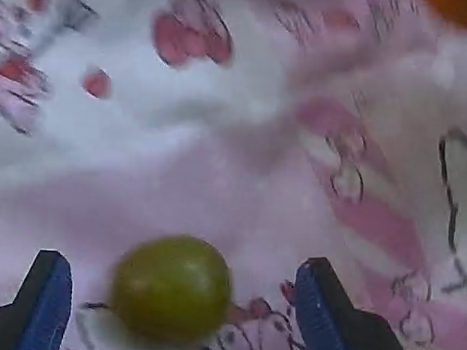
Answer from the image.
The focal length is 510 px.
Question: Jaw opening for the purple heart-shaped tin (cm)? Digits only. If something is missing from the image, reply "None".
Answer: None

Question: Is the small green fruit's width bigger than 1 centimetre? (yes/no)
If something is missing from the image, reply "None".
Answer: yes

